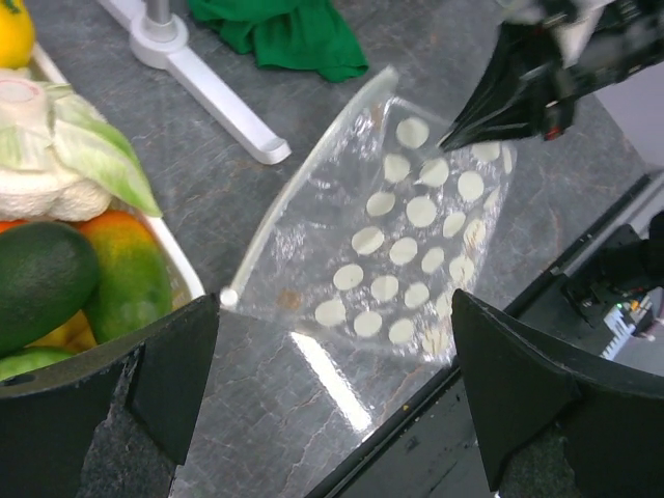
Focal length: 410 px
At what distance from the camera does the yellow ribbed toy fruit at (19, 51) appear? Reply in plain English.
As far as I can tell, the yellow ribbed toy fruit at (19, 51) is 28cm from the camera.
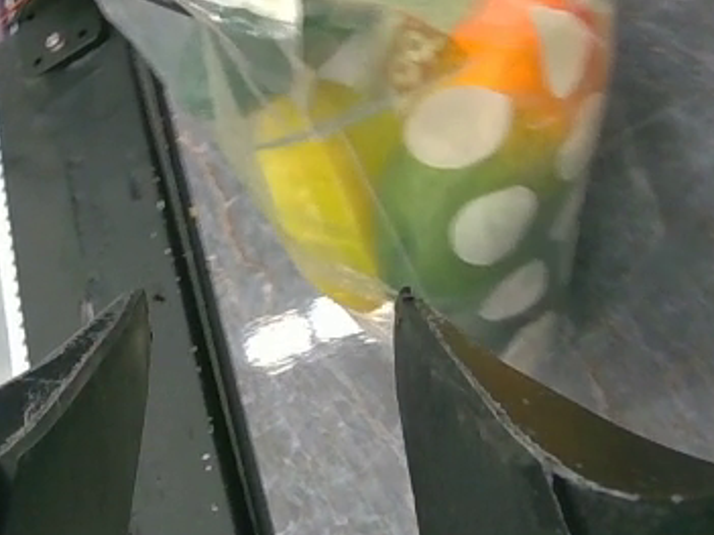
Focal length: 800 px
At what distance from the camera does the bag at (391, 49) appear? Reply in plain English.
As far as I can tell, the bag at (391, 49) is 22cm from the camera.
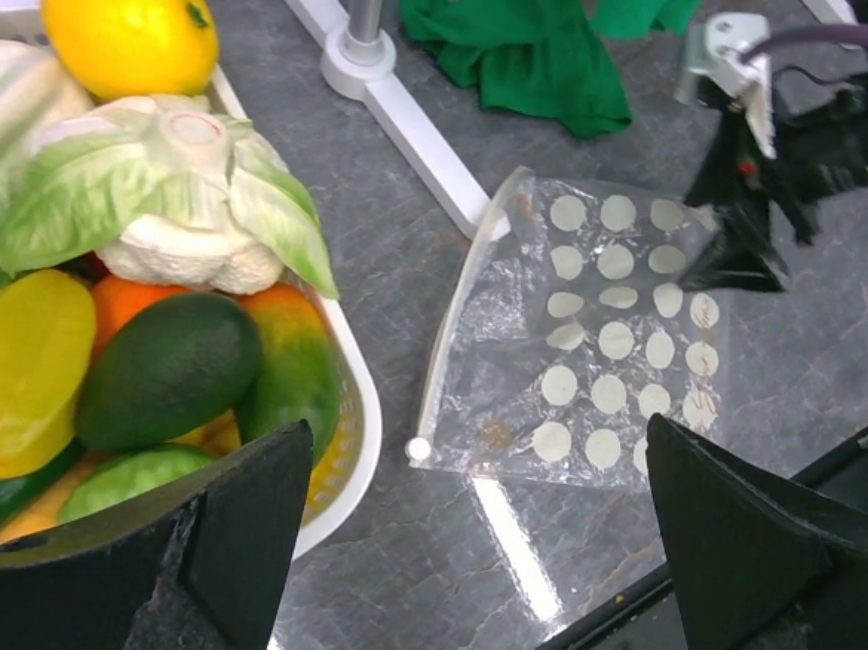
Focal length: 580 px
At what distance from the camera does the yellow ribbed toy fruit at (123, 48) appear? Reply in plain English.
As far as I can tell, the yellow ribbed toy fruit at (123, 48) is 29cm from the camera.
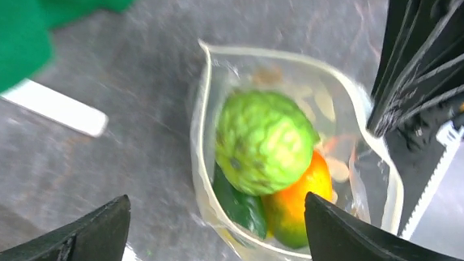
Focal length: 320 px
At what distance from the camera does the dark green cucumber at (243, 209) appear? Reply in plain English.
As far as I can tell, the dark green cucumber at (243, 209) is 26cm from the camera.
